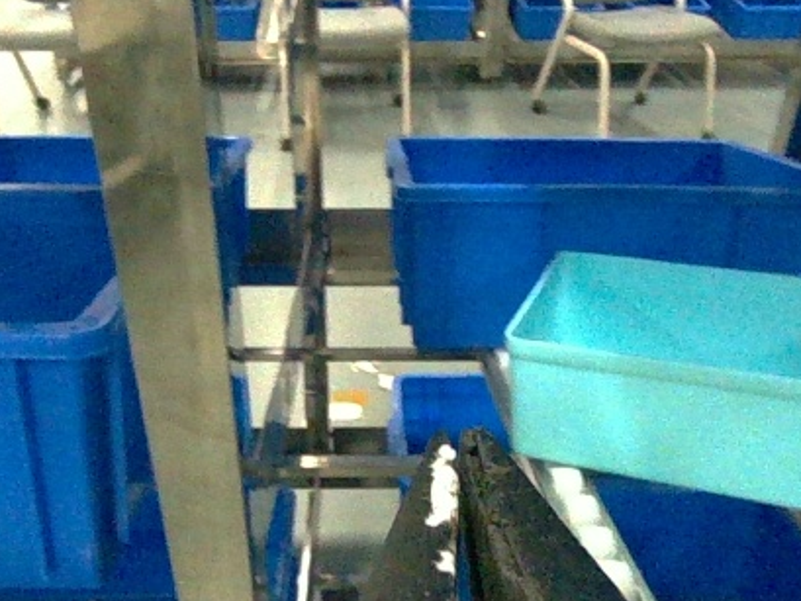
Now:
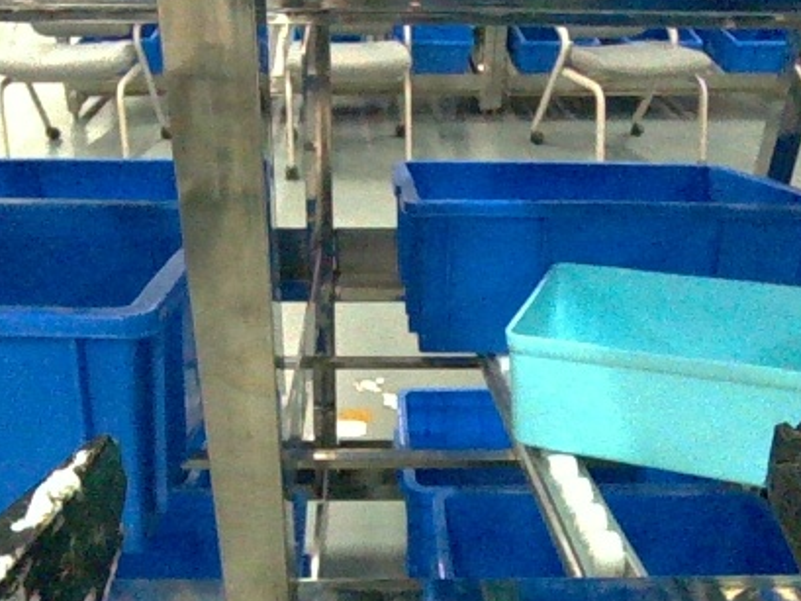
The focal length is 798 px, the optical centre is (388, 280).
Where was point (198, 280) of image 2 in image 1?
[138, 309]
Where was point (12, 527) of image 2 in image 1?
on the gripper
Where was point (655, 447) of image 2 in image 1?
[667, 462]
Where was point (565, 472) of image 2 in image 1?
[568, 487]
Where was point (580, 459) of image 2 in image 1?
[585, 471]
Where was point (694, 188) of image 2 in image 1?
[705, 167]
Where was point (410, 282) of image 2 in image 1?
[403, 273]
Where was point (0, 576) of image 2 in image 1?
on the gripper
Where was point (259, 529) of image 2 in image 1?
[222, 580]
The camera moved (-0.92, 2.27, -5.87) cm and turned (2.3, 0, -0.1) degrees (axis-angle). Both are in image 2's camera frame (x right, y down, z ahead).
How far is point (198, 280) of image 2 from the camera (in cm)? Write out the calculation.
Same point in image 1: (138, 309)
Lens distortion: small
Without the rotation = (138, 309) rotated by (-2.3, 0, 0.1) degrees = (137, 341)
Parallax in x = 137 - 198 = -61 px
Pixels from centre = 137 - 388 = -251 px
Depth = (focal length · move right - pixels from centre · move ahead) / parallax = (798 · (-0.92) - (-251) · (-5.87)) / (-61) = (-734.16 - 1473.37) / (-61) = -2207.53 / (-61) = 36.2 cm
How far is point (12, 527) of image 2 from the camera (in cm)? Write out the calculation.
Same point in image 1: it moves with the camera, so can't triangulate
Depth by eye ≈ 7.8 cm
